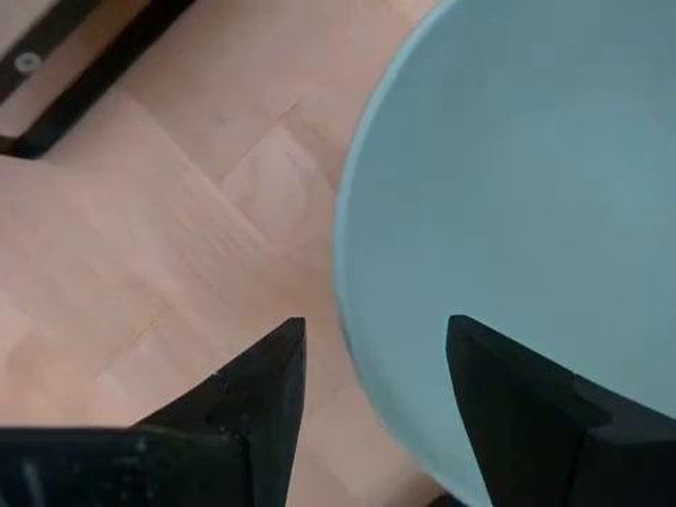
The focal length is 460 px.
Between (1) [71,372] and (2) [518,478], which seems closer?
(2) [518,478]

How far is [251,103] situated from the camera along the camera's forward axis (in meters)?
0.17

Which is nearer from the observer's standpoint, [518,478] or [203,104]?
[518,478]

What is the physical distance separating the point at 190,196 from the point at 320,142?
0.05 m

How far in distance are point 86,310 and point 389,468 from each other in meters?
0.13

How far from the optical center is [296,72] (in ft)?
0.54

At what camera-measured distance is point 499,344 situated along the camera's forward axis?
0.287ft

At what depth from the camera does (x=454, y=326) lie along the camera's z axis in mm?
102

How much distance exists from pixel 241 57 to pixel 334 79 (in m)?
0.04

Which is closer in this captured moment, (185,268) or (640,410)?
(640,410)

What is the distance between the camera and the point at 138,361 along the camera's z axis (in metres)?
0.17

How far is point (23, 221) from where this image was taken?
17.2 centimetres

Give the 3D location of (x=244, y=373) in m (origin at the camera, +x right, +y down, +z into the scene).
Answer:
(-0.015, 0.020, 0.074)

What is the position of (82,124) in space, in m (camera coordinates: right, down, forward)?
(-0.097, -0.049, 0.169)

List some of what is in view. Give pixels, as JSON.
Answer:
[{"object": "mint green bowl", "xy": [582, 183]}]

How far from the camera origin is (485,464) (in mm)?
86

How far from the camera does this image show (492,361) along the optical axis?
0.08 meters

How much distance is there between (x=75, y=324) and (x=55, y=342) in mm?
11
